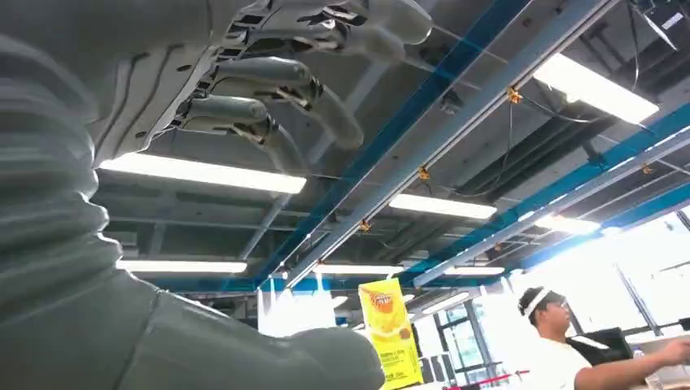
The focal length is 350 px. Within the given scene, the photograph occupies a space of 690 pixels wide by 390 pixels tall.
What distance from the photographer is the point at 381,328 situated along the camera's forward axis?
42.5 cm

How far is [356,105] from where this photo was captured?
2246 mm

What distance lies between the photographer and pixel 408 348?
42.1 centimetres

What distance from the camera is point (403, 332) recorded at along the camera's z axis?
16.92 inches
